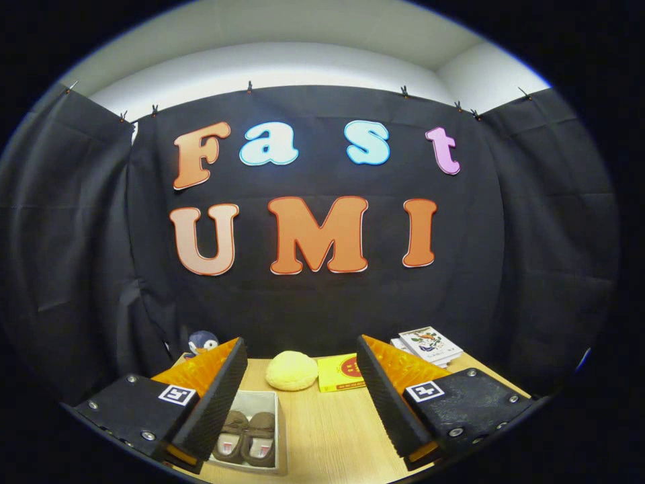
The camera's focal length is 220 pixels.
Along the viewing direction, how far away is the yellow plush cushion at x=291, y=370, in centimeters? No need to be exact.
Close to 53cm.

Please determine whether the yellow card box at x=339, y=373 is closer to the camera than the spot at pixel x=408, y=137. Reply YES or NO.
YES

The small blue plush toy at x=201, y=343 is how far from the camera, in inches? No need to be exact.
Close to 21in.

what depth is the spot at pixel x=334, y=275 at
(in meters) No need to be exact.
The camera is 0.83m from the spot at pixel x=334, y=275.

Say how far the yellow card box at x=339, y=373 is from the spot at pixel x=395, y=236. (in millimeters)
Estimated: 608mm.

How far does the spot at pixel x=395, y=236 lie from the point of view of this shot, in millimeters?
846mm from the camera.

